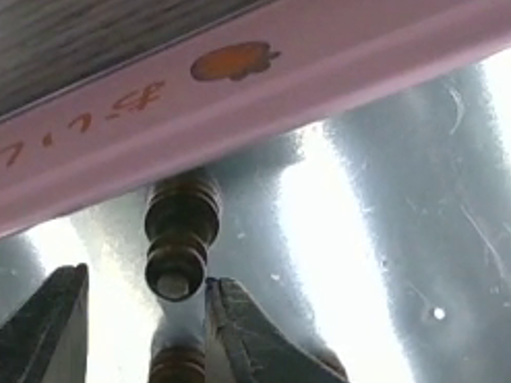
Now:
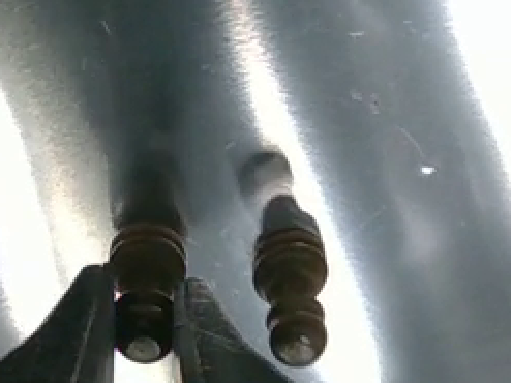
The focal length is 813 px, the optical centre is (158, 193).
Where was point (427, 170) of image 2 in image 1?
[438, 314]
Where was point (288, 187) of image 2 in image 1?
[315, 328]
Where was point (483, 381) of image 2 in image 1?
out of view
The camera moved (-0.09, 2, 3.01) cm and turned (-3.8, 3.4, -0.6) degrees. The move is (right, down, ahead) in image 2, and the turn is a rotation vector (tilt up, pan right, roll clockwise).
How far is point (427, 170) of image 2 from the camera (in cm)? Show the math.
Match in image 1: (438, 314)
Lens distortion: small
Corrected for the turn = (438, 314) rotated by (3.8, -3.4, 0.6) degrees = (382, 260)
Parallax in y = 260 - 170 = 90 px
Pixels from centre = 260 - 193 = 67 px
Depth = (focal length * move down - pixels from centre * move ahead) / parallax = (813 * 2 - 67 * 3.01) / 90 = (1626 - 201.67) / 90 = 1424.33 / 90 = 15.8 cm
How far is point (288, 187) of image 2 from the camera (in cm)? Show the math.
Match in image 1: (315, 328)
Lens distortion: small
Corrected for the turn = (315, 328) rotated by (3.8, -3.4, 0.6) degrees = (263, 273)
Parallax in y = 273 - 187 = 86 px
Pixels from centre = 273 - 193 = 80 px
Depth = (focal length * move down - pixels from centre * move ahead) / parallax = (813 * 2 - 80 * 3.01) / 86 = (1626 - 240.8) / 86 = 1385.2 / 86 = 16.1 cm
